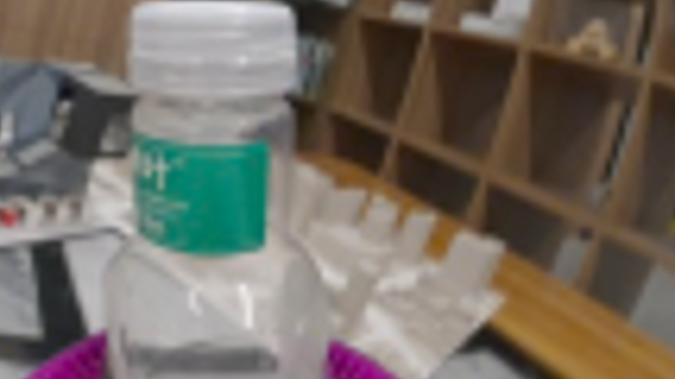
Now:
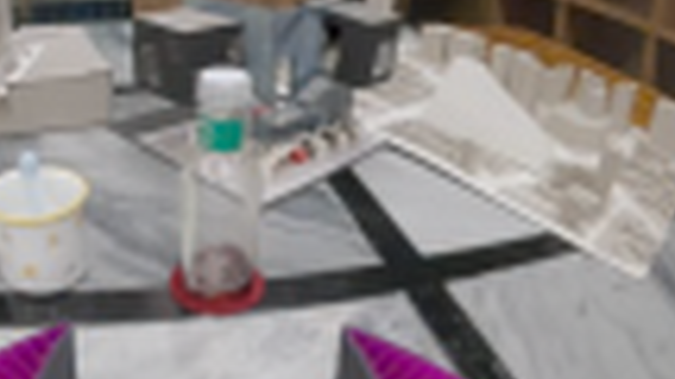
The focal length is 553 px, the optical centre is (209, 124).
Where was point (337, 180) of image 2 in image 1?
[40, 250]
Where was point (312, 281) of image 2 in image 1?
out of view
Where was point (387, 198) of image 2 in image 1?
[83, 279]
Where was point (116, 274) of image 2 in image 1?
out of view
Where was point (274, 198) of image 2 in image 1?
out of view
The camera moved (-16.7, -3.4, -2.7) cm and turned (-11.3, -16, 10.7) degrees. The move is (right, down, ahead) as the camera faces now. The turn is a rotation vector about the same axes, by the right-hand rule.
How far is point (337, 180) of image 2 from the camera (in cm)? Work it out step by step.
Same point in image 1: (40, 250)
Lens distortion: too large to triangulate
Estimated depth ≈ 71.1 cm
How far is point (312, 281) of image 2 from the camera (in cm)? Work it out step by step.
Same point in image 1: out of view, so can't triangulate
Estimated depth ≈ 51.7 cm
